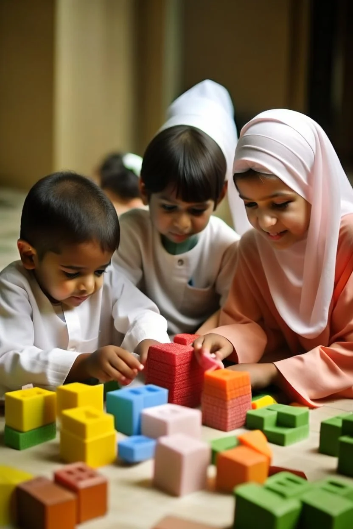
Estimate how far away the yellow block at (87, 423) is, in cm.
171.1
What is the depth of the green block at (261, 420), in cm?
183.1
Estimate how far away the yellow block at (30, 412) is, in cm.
177.2
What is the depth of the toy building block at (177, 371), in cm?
188.7
